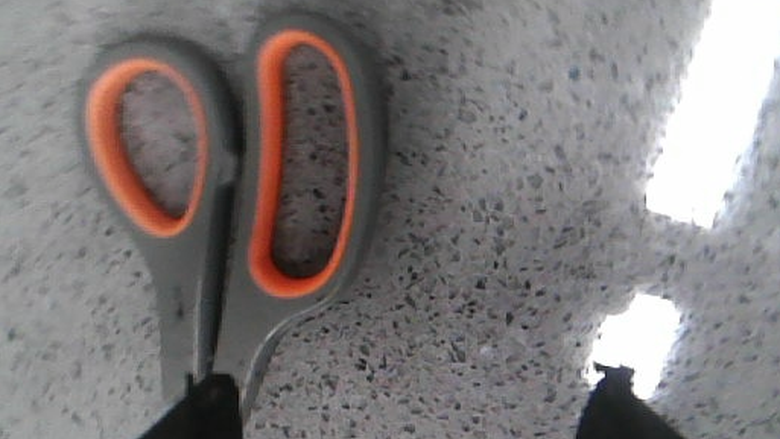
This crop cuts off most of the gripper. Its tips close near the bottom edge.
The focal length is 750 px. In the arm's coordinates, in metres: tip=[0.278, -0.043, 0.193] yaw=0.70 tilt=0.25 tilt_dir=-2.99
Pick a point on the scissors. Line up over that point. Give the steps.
Scissors: at (227, 303)
Going straight down, the gripper lands at: (471, 283)
Gap right in the picture ≈ -0.060 m
Gap up in the picture ≈ -0.007 m
Picture right, in the arm's axes = (cos(yaw), sin(yaw)) = (cos(0.70), sin(0.70)) = (0.765, 0.644)
Picture up, in the arm's axes = (-sin(yaw), cos(yaw)) = (-0.644, 0.765)
Move = gap right × picture right + gap up × picture up = -0.060 × (0.765, 0.644) + (-0.007) × (-0.644, 0.765) = (-0.041, -0.044) m
Target = tip + move = (0.278, -0.043) + (-0.041, -0.044) = (0.237, -0.087) m
Length of the move = √((-0.041)² + (-0.044)²) = 0.060 m
Lined up before moving (within 0.02 m)? 0.060 ≥ 0.02, so no
